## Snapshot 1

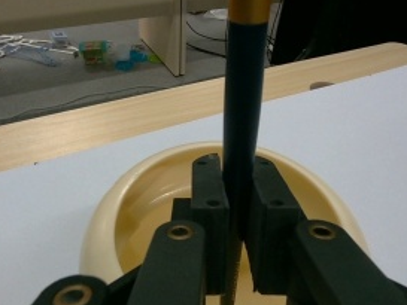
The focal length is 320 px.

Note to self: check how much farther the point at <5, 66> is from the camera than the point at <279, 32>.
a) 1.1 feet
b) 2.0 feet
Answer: a) 1.1 feet
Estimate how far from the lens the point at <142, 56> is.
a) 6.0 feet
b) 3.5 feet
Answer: a) 6.0 feet
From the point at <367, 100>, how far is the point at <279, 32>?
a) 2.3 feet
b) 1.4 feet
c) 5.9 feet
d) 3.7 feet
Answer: d) 3.7 feet
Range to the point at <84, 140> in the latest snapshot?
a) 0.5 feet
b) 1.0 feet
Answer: b) 1.0 feet
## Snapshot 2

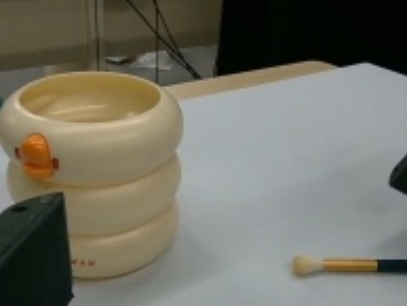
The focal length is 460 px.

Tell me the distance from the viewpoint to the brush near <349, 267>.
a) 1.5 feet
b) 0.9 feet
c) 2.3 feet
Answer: b) 0.9 feet
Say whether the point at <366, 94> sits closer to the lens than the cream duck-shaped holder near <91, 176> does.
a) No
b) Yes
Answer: a) No
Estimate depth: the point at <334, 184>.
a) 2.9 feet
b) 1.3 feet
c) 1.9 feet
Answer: b) 1.3 feet
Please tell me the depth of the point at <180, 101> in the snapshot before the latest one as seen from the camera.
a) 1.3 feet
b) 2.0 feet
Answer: a) 1.3 feet
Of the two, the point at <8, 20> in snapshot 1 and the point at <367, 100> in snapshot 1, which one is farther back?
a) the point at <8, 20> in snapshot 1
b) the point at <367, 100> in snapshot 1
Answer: a) the point at <8, 20> in snapshot 1
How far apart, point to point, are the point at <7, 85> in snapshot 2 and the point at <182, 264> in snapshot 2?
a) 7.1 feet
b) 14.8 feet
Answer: a) 7.1 feet
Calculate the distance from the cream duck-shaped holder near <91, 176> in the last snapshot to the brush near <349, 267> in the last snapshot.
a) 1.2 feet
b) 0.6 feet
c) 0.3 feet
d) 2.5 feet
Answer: b) 0.6 feet
